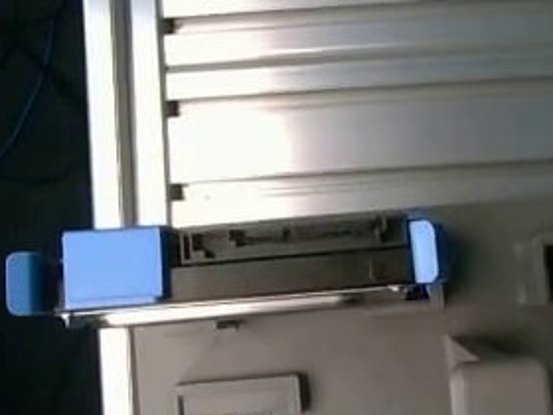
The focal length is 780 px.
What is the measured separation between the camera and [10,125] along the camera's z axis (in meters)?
1.285

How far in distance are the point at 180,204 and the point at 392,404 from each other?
0.447ft

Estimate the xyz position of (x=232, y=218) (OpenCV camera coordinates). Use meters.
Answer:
(-0.020, 0.005, 0.377)

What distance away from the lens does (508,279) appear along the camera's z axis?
34.5 centimetres

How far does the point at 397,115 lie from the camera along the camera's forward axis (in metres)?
0.368

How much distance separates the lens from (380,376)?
351 millimetres

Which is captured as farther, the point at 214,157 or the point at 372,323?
the point at 214,157

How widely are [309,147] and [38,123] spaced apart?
0.983 meters

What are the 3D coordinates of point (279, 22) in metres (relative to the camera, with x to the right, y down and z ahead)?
(0.003, -0.088, 0.383)

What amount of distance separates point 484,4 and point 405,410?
0.636 ft

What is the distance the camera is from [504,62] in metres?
0.362

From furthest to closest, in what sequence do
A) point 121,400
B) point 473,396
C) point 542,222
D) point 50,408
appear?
point 50,408 → point 121,400 → point 542,222 → point 473,396

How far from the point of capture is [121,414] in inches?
14.66

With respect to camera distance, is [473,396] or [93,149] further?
[93,149]

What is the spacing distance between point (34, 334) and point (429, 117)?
100.4cm

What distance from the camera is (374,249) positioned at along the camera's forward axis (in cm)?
20.9

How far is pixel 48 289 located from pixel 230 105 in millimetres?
182

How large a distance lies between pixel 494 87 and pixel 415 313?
11.3 centimetres

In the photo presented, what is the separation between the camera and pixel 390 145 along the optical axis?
0.367 m

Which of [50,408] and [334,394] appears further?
[50,408]

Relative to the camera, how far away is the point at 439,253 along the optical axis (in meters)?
0.199

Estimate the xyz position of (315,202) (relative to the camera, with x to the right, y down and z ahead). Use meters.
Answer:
(0.019, -0.002, 0.371)

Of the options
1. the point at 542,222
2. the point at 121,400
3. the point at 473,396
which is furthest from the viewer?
the point at 121,400
